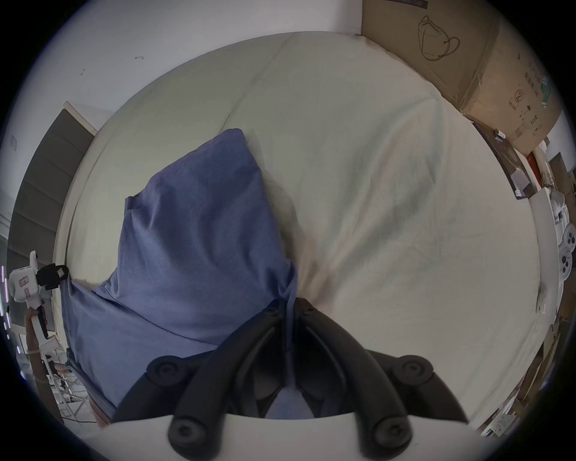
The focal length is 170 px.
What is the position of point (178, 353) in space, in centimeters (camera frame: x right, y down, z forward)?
(-9.5, 10.7, 10.2)

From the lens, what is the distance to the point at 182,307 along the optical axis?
4.22 inches

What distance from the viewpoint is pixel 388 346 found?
88mm

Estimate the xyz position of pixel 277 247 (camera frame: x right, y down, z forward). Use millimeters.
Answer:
(-7, 11, 113)

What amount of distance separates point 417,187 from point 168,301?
0.749ft

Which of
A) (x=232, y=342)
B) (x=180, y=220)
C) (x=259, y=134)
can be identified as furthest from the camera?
(x=259, y=134)

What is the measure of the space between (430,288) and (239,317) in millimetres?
142

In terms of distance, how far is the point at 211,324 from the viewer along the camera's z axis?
107 mm

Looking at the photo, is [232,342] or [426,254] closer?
[232,342]

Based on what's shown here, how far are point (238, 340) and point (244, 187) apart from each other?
10.7cm

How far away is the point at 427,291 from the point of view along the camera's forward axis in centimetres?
9.4

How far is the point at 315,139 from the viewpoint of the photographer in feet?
0.459

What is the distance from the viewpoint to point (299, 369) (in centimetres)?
7.8

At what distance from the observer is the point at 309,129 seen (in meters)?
0.145

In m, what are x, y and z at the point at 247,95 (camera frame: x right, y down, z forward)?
(-0.055, -0.183, 0.179)

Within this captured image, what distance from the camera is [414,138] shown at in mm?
131

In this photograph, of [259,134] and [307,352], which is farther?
[259,134]

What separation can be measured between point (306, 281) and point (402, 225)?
0.083 metres

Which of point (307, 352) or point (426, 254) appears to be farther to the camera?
point (426, 254)

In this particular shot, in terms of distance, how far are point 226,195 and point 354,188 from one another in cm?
10.0

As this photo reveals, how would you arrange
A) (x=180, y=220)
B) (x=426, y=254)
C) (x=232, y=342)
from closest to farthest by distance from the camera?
1. (x=232, y=342)
2. (x=426, y=254)
3. (x=180, y=220)

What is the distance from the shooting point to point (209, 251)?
0.384 ft

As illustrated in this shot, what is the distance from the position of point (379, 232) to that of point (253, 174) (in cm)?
10.7
